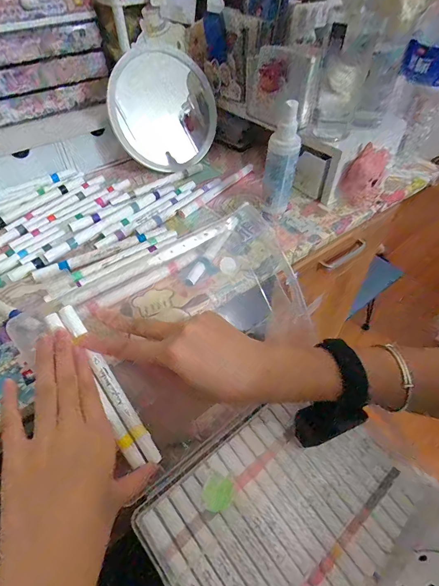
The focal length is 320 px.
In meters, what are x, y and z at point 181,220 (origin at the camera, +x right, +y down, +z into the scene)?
(-0.052, -0.099, 0.445)

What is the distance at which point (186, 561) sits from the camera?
0.269 metres

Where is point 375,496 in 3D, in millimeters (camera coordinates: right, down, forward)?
(157, 204, 324)

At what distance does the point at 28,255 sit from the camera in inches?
15.11

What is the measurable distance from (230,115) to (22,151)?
0.328 meters

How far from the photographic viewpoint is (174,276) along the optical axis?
366 millimetres

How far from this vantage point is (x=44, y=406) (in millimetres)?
233

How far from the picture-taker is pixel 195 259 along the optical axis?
14.91 inches

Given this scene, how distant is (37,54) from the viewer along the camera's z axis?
0.448 m

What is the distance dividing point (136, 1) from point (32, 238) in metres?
0.345

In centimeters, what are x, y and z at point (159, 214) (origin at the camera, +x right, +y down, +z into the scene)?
(-8.2, -10.6, 43.7)

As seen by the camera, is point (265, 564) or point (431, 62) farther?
point (431, 62)

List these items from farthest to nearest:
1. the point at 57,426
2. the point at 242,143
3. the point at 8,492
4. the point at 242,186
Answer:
the point at 242,143 > the point at 242,186 > the point at 57,426 > the point at 8,492

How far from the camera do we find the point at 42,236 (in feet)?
1.337

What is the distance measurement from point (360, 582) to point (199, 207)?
0.445 metres

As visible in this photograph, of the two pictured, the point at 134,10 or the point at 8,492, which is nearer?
the point at 8,492

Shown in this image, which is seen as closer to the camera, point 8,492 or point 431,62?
point 8,492

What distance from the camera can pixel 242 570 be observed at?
27.3 cm

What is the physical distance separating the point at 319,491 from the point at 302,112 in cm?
46.2

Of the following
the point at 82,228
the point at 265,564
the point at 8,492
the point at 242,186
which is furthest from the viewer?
the point at 242,186

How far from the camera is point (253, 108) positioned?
1.608 feet

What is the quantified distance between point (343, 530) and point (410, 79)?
629mm

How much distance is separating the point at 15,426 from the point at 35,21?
1.663 ft
